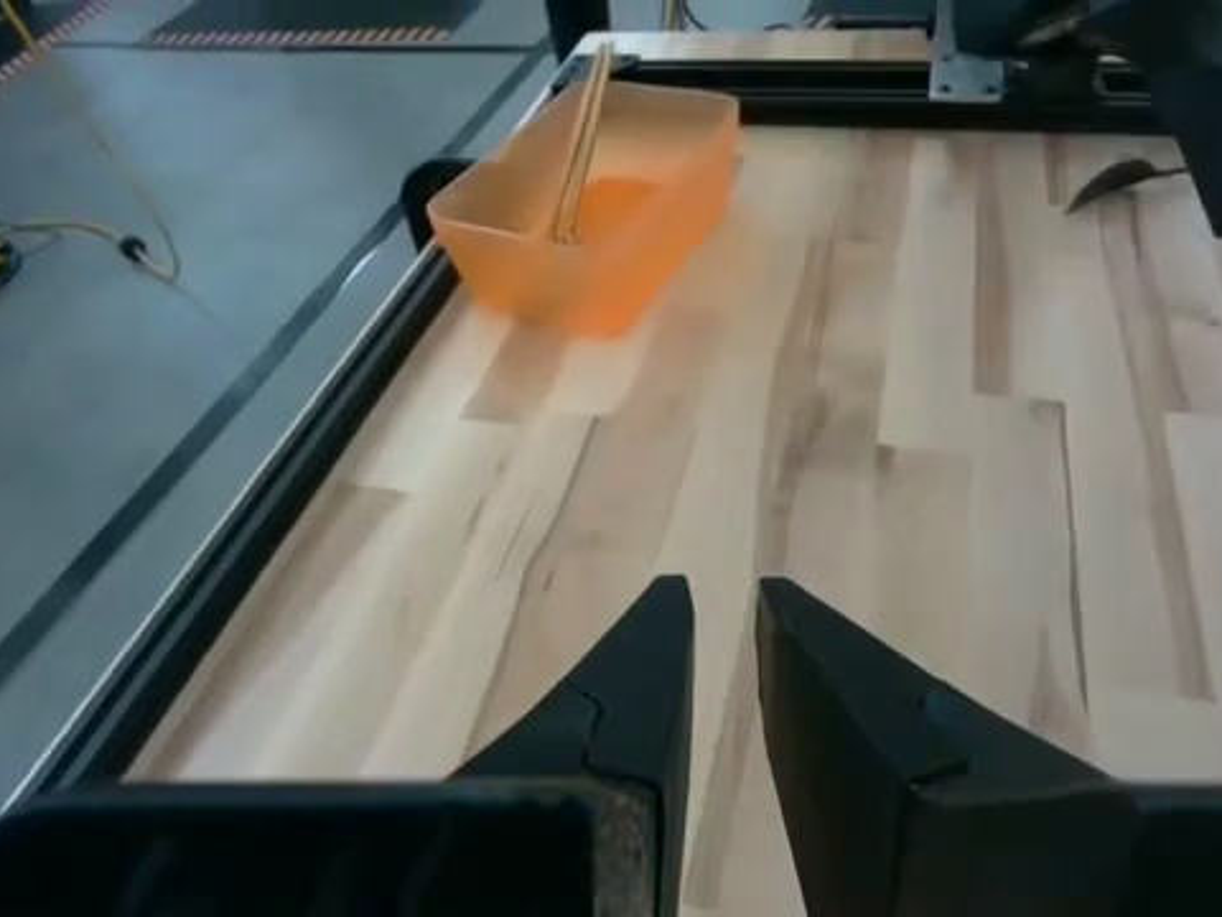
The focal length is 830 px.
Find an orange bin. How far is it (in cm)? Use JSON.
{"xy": [581, 289], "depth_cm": 45.3}
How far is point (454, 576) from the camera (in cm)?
37.5
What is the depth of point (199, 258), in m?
2.24
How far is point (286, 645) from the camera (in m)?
0.36
